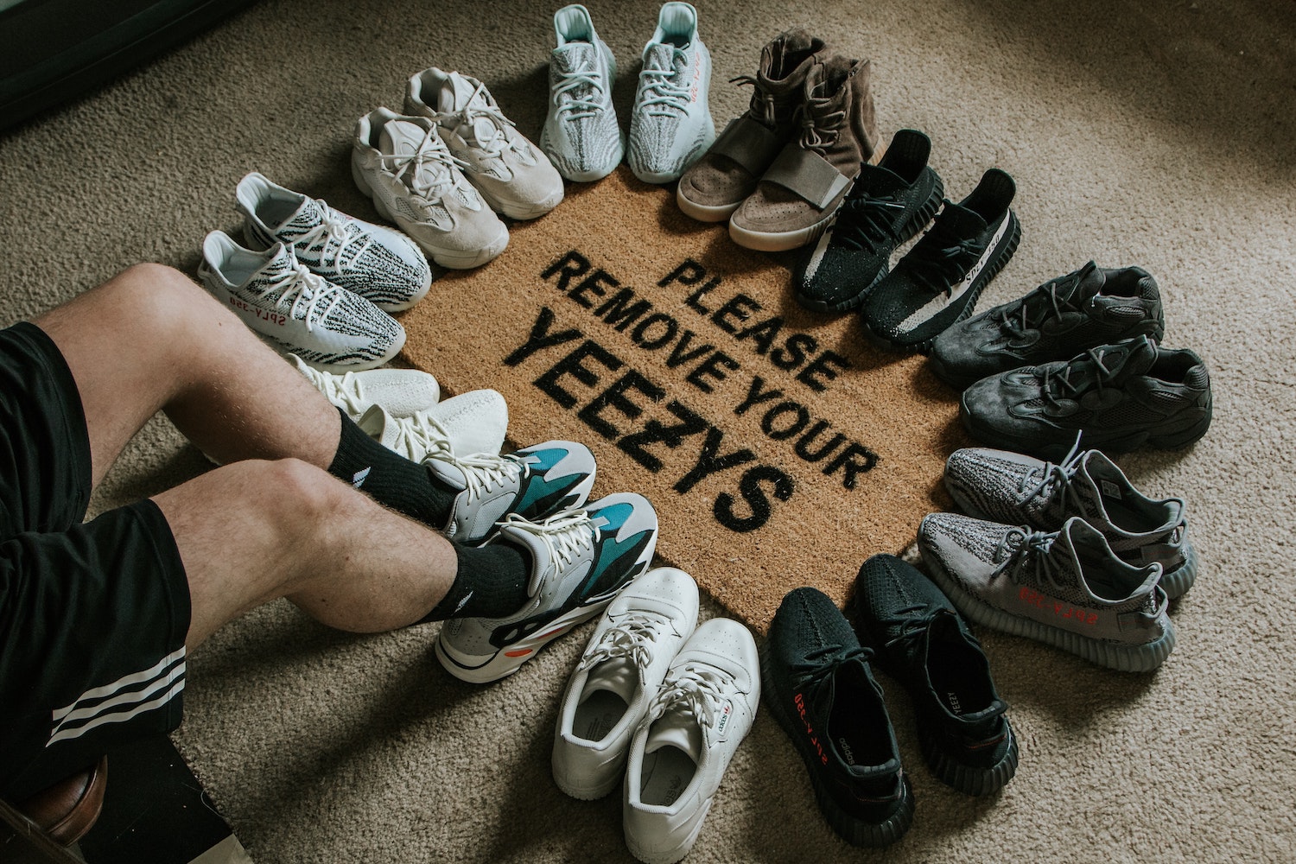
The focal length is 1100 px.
Q1. Tell me the distance from the viewpoint to the black sneaker with red text located at <836, 718>. In cm, please. Leave out the unit.
A1. 110.2

Q2. Please tell me whether the doormat with black text located at <697, 391> or the grey and white knit sneaker located at <1050, 588> is farther from the camera.
A2. doormat with black text

Q3. The length of the grey and white knit sneaker located at <1050, 588> is what (cm)? Leave out the unit.
A3. 28.4

Q4. Can the hand, opened 7.2 centimeters, get around the black sneaker with red text located at <836, 718>? Return a boolean.
A4. False

Q5. What's the end-to-end length of the black sneaker with red text located at <836, 718> (cm)? Leave out the unit.
A5. 26.6

